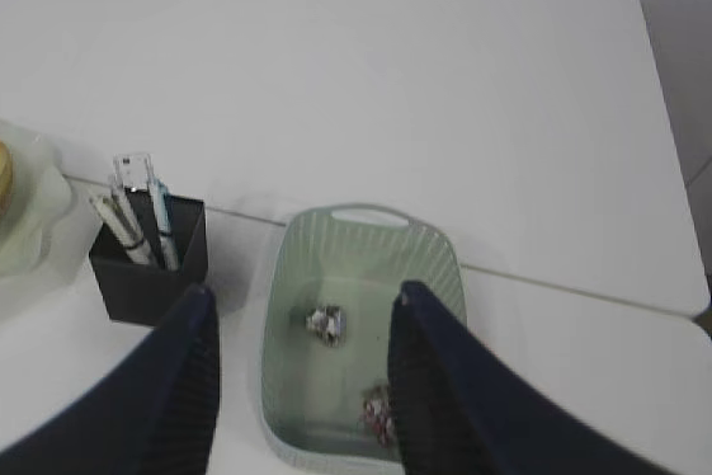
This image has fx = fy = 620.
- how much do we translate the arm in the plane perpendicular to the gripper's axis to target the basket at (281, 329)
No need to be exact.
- left by 1 cm, then down by 28 cm
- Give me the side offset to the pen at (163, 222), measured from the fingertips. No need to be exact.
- left by 10 cm
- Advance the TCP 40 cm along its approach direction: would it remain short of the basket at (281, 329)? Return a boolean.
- false
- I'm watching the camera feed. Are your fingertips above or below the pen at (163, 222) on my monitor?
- below
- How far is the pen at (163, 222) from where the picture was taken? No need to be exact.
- 49 cm
